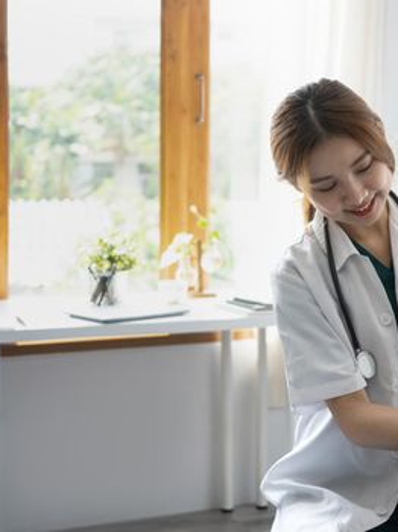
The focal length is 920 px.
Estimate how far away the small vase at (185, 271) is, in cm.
328.7
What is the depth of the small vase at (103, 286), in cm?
296.9
